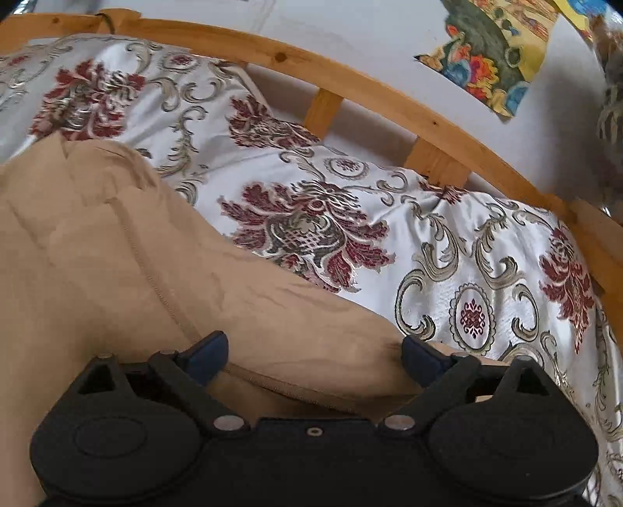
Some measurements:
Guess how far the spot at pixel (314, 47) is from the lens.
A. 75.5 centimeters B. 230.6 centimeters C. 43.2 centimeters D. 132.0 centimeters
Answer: C
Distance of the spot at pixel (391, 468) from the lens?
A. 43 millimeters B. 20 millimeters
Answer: A
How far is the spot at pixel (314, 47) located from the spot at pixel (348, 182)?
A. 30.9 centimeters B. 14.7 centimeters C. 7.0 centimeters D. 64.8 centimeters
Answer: A
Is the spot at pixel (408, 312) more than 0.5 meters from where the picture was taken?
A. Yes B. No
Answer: B
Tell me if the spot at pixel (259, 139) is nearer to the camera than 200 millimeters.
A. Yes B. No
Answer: B
